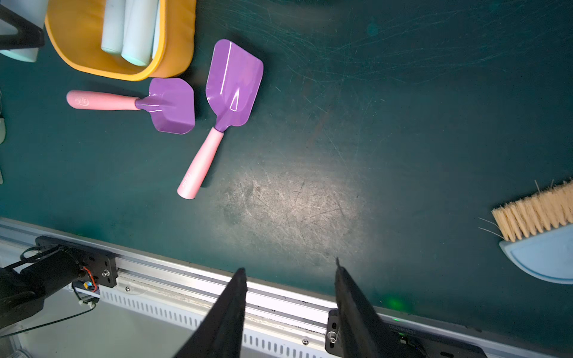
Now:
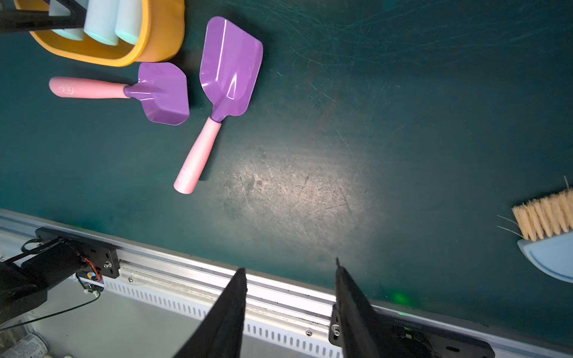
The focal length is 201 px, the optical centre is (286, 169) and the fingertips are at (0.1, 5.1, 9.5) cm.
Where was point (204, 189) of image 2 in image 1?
[205, 195]
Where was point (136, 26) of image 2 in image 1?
[151, 47]
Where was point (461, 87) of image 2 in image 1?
[439, 100]
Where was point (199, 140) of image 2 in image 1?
[202, 148]
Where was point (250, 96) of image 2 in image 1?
[251, 109]
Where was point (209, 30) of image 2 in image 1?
[215, 51]
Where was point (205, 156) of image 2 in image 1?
[208, 163]
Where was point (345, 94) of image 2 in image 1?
[336, 107]
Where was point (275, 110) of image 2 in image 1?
[274, 121]
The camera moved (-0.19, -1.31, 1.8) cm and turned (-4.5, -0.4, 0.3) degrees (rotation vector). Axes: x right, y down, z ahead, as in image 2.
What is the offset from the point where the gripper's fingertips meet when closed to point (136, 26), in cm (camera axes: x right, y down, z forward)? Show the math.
Match in image 1: (151, 47)
Lens distortion: small
Without the rotation = (151, 47) rotated by (4.5, 0.4, -0.3) degrees = (145, 26)
Parallax in x = 145 − 136 = 9 px, too small to triangulate
Depth ≈ 20.3 cm
Right of the camera ≈ -15.2 cm
Down from the camera ≈ -13.4 cm
From the fingertips = (right, down, depth) − fingertips = (-15.2, -13.4, 20.3) − (0.1, 5.1, 9.5) = (-15.3, -18.5, 10.8) cm
Would closing now pinch that exact spot? no
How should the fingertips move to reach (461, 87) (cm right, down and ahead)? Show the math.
Match in image 1: (439, 100)
Lens distortion: small, but non-square pixels can throw off triangulation
Depth ≈ 19.1 cm
Right of the camera ≈ 16.7 cm
Down from the camera ≈ -7.2 cm
From the fingertips = (right, down, depth) − fingertips = (16.7, -7.2, 19.1) − (0.1, 5.1, 9.5) = (16.6, -12.3, 9.6) cm
Would closing now pinch that exact spot? no
